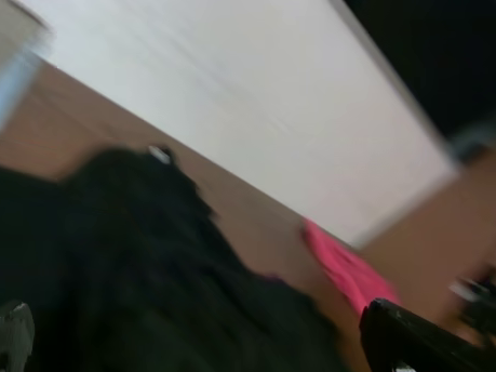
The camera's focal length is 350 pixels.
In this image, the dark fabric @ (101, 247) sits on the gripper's left.
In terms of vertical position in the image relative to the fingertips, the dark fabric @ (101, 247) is further up.
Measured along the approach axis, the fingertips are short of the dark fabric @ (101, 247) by 0.18 meters.
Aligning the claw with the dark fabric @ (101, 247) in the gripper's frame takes 0.08 meters left and 0.10 meters down.
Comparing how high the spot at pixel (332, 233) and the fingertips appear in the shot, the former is higher.
